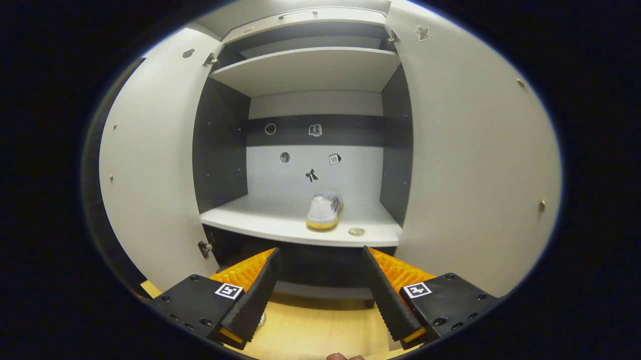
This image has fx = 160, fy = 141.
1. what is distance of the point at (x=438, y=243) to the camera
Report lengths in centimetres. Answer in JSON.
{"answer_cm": 14.9}
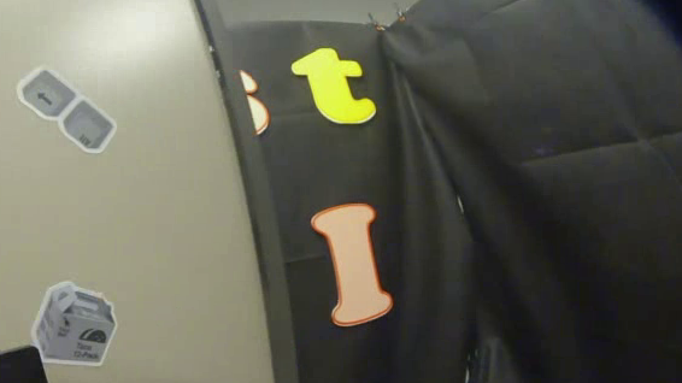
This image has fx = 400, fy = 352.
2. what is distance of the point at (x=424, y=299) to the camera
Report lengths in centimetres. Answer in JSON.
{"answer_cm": 93.0}
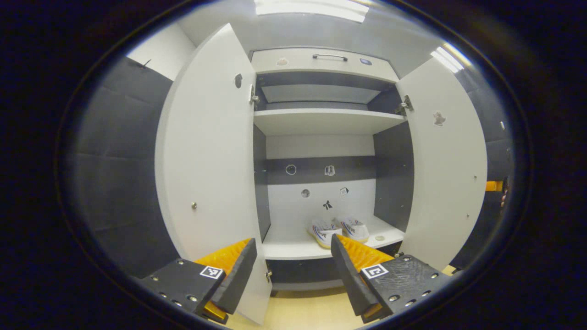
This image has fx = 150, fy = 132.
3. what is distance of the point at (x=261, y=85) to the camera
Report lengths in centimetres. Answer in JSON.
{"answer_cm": 44.0}
